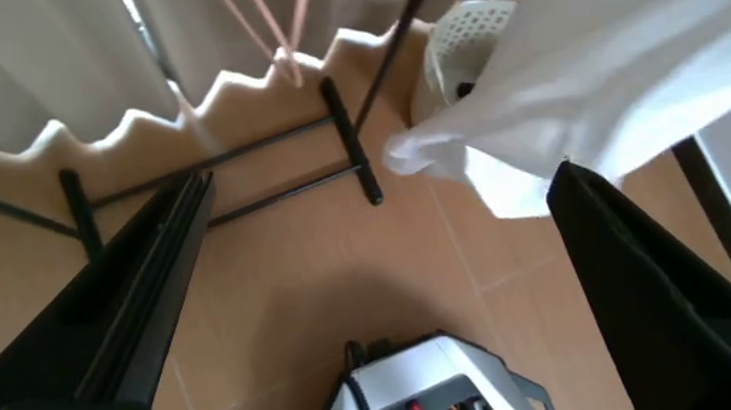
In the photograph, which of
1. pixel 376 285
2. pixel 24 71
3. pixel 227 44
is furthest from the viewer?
pixel 376 285

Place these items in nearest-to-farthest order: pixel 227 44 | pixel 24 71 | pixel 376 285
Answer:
1. pixel 24 71
2. pixel 227 44
3. pixel 376 285

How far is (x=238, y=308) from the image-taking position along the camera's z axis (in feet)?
4.016

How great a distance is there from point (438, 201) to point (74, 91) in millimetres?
961

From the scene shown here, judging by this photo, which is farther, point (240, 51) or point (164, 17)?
point (240, 51)

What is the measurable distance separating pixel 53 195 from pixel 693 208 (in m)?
1.931

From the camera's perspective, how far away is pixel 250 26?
1078 mm

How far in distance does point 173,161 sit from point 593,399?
1.359m

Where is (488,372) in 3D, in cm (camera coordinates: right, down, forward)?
(26.7, 36.6, 102.4)

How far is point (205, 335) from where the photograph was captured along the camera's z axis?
119.7 cm

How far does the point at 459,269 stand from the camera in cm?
134.7

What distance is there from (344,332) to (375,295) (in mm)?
132

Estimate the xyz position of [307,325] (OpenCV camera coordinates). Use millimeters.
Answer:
(-158, 324, 1247)

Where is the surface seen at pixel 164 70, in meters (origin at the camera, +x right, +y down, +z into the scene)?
(-0.461, -0.309, 1.043)

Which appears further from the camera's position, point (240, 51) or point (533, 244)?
point (533, 244)

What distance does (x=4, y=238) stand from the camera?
1152 millimetres

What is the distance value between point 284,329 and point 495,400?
555 mm

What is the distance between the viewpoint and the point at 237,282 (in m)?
1.235

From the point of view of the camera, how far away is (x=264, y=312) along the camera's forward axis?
1233mm

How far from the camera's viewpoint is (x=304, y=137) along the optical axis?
4.396ft

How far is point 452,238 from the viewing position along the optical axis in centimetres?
136.2

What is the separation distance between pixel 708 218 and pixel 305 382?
137.7 cm

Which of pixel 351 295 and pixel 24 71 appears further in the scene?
pixel 351 295
